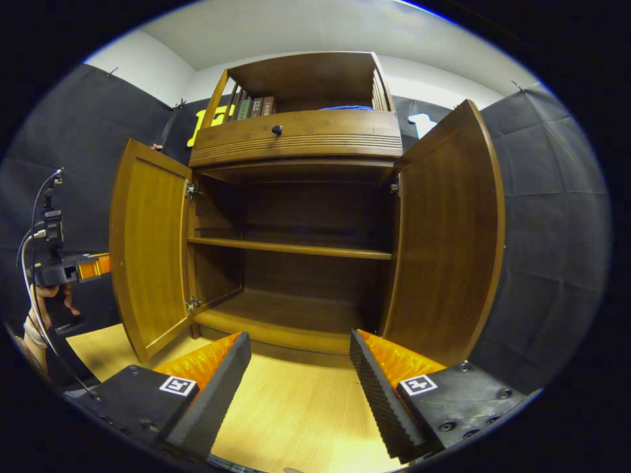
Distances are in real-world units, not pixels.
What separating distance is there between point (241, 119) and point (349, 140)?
304 mm

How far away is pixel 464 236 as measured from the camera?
0.183 meters

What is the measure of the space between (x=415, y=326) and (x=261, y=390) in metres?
0.388

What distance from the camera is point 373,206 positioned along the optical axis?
794 millimetres

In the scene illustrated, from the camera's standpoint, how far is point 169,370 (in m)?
0.067

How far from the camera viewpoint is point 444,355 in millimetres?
171

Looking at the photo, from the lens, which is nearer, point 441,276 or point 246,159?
point 441,276

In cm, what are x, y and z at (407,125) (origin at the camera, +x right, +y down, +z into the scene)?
(52.4, -69.9, 94.2)

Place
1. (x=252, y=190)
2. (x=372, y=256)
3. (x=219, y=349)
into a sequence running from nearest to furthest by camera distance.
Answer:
(x=219, y=349), (x=372, y=256), (x=252, y=190)

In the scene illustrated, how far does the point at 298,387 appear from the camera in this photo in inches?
15.20

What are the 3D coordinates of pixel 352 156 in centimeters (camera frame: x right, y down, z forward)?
(8.4, -19.9, 42.4)

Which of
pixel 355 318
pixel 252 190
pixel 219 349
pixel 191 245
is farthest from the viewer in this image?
pixel 252 190

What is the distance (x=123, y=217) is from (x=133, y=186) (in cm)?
7.8

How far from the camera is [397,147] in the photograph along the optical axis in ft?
1.305

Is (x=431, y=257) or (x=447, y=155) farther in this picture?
(x=431, y=257)

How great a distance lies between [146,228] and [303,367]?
0.573 m

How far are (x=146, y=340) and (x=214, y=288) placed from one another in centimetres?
35.2

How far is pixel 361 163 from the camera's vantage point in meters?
0.429

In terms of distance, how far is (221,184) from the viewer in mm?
654

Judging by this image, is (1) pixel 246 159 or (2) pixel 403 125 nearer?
(1) pixel 246 159

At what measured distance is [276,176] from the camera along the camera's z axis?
595 mm

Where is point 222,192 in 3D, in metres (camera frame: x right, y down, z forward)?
(-0.323, -0.179, 0.670)

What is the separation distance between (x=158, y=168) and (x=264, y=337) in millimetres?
561
